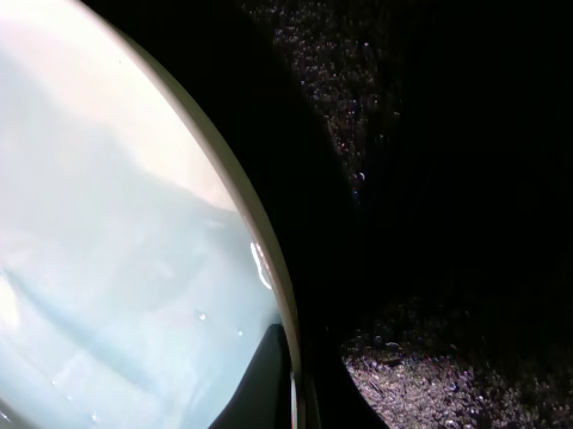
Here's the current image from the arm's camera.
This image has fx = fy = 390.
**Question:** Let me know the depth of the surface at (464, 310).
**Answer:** 8.7 cm

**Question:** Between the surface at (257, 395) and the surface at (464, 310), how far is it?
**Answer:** 5.1 cm

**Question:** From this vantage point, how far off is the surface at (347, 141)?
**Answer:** 8.3 cm

